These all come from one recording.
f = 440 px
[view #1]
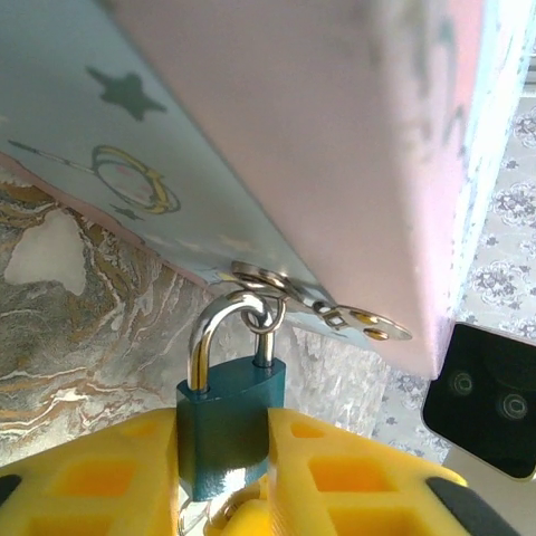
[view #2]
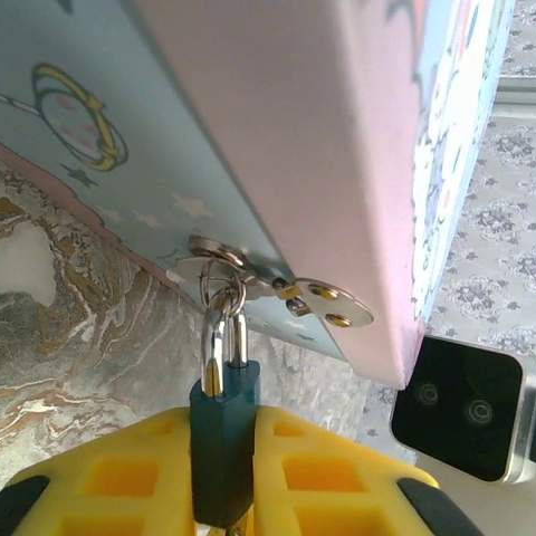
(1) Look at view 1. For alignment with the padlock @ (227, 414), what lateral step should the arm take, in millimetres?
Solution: 1 to the right
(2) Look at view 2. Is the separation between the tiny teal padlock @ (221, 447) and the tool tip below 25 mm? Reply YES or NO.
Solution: YES
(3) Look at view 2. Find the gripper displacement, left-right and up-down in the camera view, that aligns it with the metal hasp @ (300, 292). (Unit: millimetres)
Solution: 14 to the right, then 33 up
